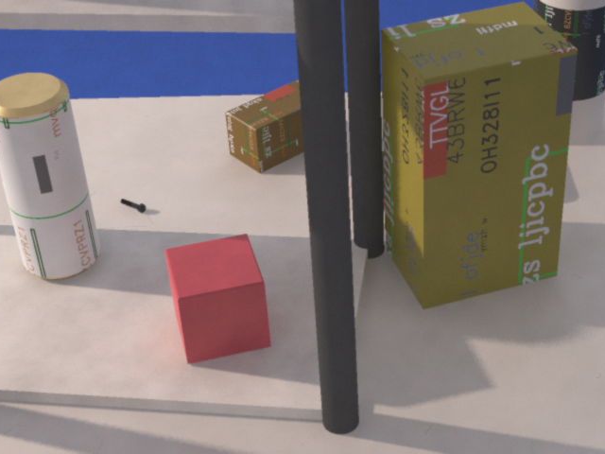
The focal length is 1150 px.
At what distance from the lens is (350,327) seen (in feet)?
2.027

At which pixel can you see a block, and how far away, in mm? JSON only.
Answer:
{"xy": [218, 298], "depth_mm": 680}

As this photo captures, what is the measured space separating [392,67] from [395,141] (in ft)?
0.166

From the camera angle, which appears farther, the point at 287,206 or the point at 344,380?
the point at 287,206

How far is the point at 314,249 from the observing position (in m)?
0.588

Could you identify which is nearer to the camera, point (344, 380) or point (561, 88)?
point (344, 380)

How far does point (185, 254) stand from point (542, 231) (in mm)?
228

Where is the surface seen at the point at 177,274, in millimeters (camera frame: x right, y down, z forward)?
(-75, 29, 692)

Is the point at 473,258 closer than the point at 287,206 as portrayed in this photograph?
Yes

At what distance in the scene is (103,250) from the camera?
0.805 meters

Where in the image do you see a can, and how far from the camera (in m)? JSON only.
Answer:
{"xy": [43, 174], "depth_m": 0.727}

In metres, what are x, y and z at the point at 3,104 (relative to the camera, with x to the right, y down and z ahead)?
(-0.183, -0.075, 0.707)

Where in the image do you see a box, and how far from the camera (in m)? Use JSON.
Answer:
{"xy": [267, 129], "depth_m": 0.870}

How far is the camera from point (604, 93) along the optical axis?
0.881m

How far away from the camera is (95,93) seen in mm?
2926

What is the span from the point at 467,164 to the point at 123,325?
0.241 m

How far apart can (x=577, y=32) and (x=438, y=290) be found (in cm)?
23.6

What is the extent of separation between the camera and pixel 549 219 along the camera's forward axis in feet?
2.407

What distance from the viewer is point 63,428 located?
0.678 meters

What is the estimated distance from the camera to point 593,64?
854 millimetres
